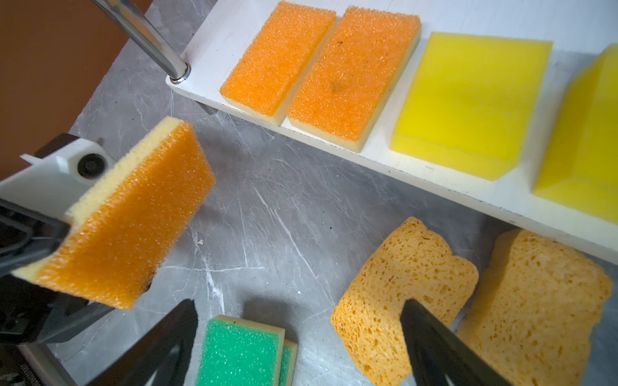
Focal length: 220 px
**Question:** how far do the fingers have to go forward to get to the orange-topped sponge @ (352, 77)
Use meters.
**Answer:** 0.134 m

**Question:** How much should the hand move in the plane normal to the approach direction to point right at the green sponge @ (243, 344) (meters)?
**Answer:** left: 0.047 m, down: 0.104 m

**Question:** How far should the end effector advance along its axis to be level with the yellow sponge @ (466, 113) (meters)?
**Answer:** 0.080 m

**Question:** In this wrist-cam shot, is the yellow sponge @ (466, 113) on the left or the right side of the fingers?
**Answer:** right

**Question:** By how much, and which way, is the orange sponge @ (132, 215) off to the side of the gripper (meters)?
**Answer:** left: 0.102 m

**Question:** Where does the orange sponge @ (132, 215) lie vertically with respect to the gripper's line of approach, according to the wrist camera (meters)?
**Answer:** up: 0.013 m

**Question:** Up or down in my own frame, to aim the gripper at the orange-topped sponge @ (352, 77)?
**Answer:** up

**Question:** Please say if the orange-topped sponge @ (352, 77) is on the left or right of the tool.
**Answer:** right

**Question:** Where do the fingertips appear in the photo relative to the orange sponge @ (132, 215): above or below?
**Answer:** below

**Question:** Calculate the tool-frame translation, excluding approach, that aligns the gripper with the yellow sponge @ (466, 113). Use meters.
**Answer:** right: 0.107 m, up: 0.064 m

